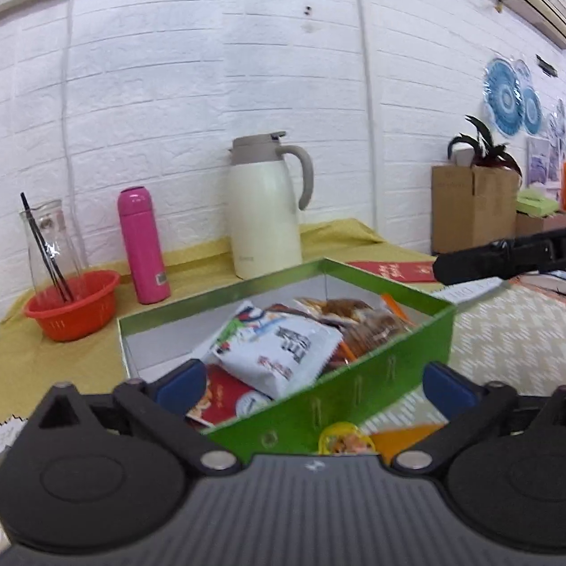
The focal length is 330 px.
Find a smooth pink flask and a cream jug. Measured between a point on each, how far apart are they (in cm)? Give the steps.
Smooth pink flask: pixel (143, 245), depth ≈ 49.7 cm
Cream jug: pixel (264, 216), depth ≈ 56.2 cm
Gap in the image plane ≈ 20.3 cm
Depth gap = 56.2 - 49.7 = 6.5 cm
Straight-line distance = √(gap in the image plane² + depth gap²) = √(20.3² + 6.5²) = 21.3 cm
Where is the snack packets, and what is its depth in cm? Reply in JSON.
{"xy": [280, 341], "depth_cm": 24.1}
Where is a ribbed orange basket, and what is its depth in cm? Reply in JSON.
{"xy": [73, 304], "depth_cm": 37.5}
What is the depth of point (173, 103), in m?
0.521
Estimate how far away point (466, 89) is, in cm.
86.9
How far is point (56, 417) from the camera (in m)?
0.064
